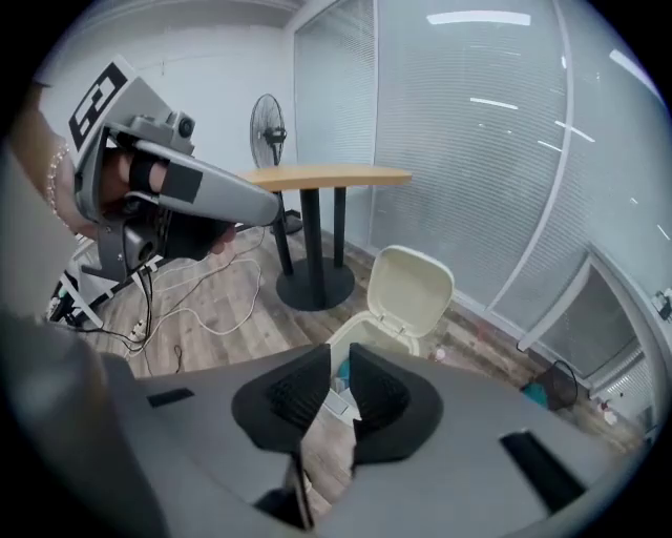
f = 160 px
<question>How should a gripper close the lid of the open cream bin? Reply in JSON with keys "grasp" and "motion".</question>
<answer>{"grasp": "free edge of the lid, away from the hinge", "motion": "swing it gently over and down about the hinge until it rests on the rim"}</answer>
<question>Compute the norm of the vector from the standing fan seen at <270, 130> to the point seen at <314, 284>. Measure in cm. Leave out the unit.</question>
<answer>142.5</answer>
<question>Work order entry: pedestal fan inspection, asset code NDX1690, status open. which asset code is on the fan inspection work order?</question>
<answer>The asset code is NDX1690.</answer>
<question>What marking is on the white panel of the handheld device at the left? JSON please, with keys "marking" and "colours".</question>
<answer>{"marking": "square fiducial-style tag", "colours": ["black", "white"]}</answer>
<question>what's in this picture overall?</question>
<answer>A fisheye view over a gripper's black jaws shows a room with an open cream bin, a round-based table, a fan, cables on the floor and frosted glass partitions, with a hand holding another gripper device at left.</answer>
